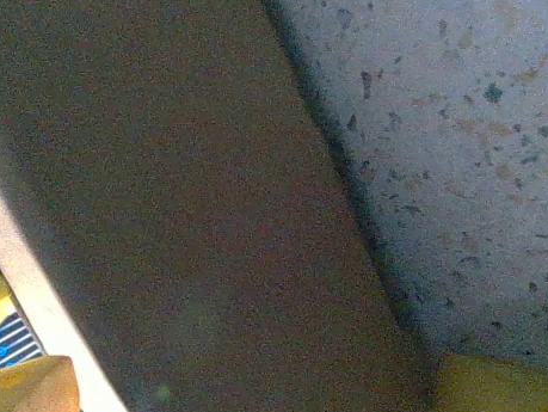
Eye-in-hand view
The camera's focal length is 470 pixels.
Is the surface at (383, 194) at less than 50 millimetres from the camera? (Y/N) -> N.
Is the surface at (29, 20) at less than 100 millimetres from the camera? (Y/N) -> Y.
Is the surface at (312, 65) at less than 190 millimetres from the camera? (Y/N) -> Y.
